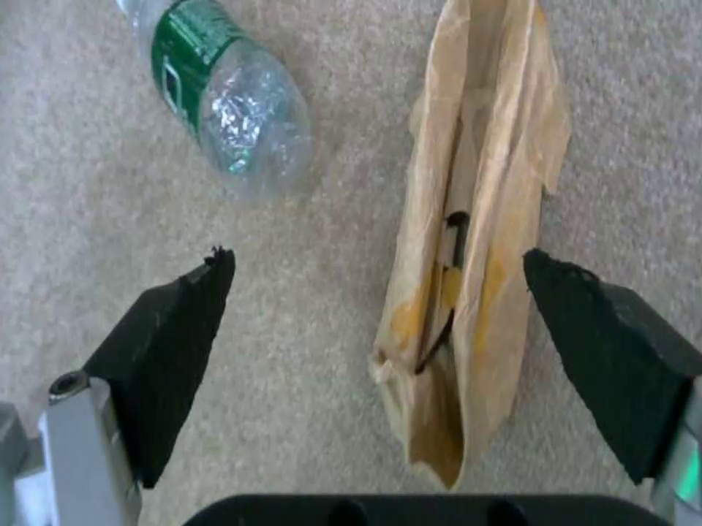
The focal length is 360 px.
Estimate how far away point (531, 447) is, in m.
0.186
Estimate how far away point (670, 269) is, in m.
0.176
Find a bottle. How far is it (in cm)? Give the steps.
Position in the image: (230, 92)
Endpoints: (175, 114), (262, 48)
Size in the image = √((262 - 175)² + (114 - 48)²) = 109 px
Actual size ≈ 5.7 cm
Distance from the camera = focal length · actual size / size in the image = 360 · 5.7 / 109 = 18.8 cm
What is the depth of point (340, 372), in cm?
21.8
